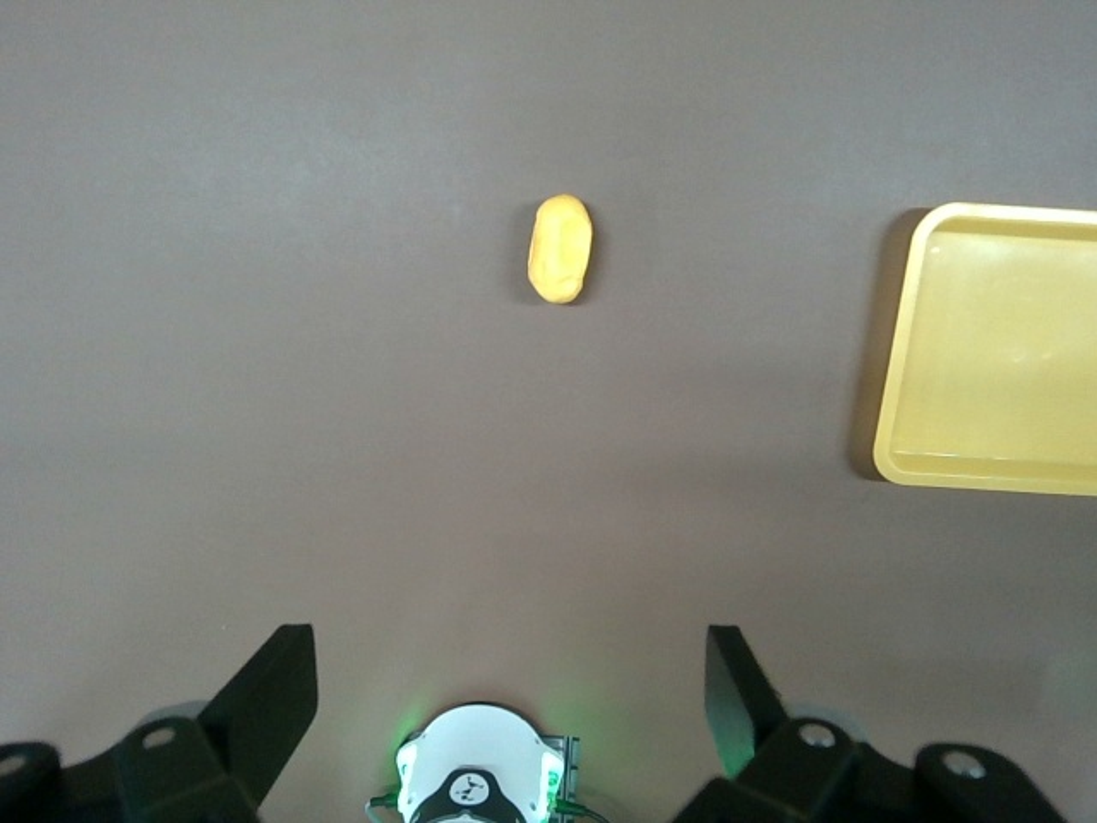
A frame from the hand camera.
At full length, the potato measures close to 9 cm.
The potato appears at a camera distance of 56 cm.
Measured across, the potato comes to 5 cm.
